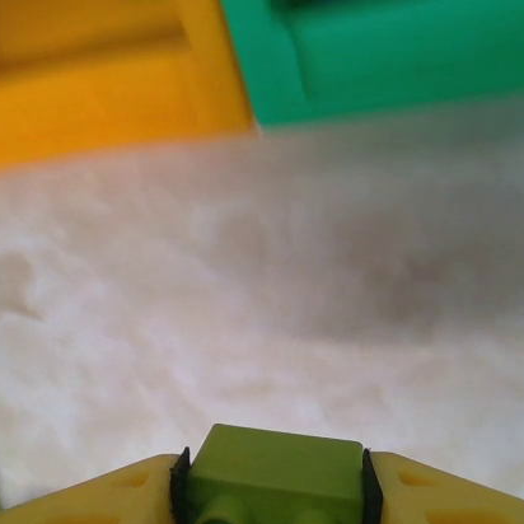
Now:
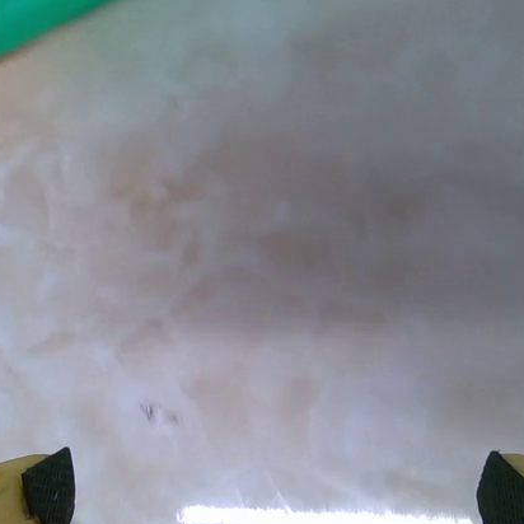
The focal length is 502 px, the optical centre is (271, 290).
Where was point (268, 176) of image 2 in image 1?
[517, 278]
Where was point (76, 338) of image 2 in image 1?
[278, 391]
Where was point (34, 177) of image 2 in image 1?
[257, 227]
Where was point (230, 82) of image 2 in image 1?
[492, 187]
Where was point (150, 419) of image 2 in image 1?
hidden
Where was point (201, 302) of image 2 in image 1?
[426, 378]
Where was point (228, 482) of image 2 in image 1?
out of view
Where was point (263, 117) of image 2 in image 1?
[521, 226]
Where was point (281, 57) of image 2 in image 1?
out of view
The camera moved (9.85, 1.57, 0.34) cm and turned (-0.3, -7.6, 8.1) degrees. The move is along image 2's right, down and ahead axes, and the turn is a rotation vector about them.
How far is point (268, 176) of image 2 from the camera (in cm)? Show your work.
Match in image 1: (517, 278)
Lens distortion: small
Corrected for the turn = (517, 278) rotated by (0.3, 7.6, -8.1) degrees = (601, 232)
Shift in x = 601 − 268 = 333 px
Pixels from centre = 601 − 271 = 330 px
Depth = (focal length × move right − pixels from centre × move ahead) / shift = (502 × 9.85 − 330 × 0.34) / 333 = (4944.7 − 112.2) / 333 = 4832.5 / 333 = 14.5 cm
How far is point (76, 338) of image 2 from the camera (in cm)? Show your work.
Match in image 1: (278, 391)
Lens distortion: small
Corrected for the turn = (278, 391) rotated by (0.3, 7.6, -8.1) degrees = (359, 383)
Shift in x = 359 − 76 = 283 px
Pixels from centre = 359 − 271 = 88 px
Depth = (focal length × move right − pixels from centre × move ahead) / shift = (502 × 9.85 − 88 × 0.34) / 283 = (4944.7 − 29.92) / 283 = 4914.78 / 283 = 17.4 cm
